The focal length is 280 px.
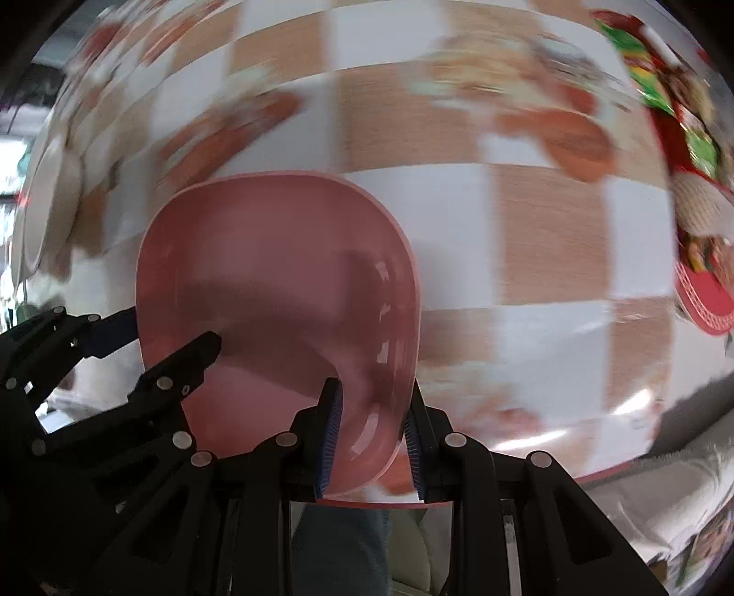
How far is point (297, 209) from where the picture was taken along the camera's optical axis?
120 millimetres

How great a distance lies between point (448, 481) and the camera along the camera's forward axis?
0.207 ft

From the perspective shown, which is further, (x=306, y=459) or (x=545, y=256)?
(x=545, y=256)

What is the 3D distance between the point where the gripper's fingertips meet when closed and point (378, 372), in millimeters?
10

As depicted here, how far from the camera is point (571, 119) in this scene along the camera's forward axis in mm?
110

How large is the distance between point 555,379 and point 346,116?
196 millimetres

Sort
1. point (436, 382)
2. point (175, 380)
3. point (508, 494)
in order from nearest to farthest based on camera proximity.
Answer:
point (508, 494) → point (175, 380) → point (436, 382)

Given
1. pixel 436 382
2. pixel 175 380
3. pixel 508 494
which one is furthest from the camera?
pixel 436 382

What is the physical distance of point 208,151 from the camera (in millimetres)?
149

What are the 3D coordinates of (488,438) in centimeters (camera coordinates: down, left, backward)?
(7.6, -7.3, -15.3)

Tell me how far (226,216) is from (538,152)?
17.1 cm

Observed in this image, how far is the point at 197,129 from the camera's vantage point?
147 mm

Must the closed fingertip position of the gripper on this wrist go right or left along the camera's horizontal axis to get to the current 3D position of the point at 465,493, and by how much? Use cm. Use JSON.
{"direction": "right", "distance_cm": 2.0}

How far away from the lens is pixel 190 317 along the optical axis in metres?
0.142

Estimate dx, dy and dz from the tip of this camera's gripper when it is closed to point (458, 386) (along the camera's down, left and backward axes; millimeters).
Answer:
(4, -49, -22)

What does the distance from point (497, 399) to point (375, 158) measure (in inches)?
5.93

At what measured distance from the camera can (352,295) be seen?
0.126 m

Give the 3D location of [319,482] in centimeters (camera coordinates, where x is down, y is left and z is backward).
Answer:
(4.5, 1.3, -6.6)

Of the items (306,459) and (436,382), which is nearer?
(306,459)

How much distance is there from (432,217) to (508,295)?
0.057m

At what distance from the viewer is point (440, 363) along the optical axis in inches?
5.91

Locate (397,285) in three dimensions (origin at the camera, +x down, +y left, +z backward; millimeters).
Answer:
(-12, -12, -119)

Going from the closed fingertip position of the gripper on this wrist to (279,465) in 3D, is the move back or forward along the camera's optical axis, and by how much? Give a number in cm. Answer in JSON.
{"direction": "back", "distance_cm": 6.7}

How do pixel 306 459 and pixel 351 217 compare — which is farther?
pixel 351 217

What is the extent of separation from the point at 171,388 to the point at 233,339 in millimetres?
50

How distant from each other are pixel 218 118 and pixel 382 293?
0.558ft

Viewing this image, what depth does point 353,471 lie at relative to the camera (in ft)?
0.404
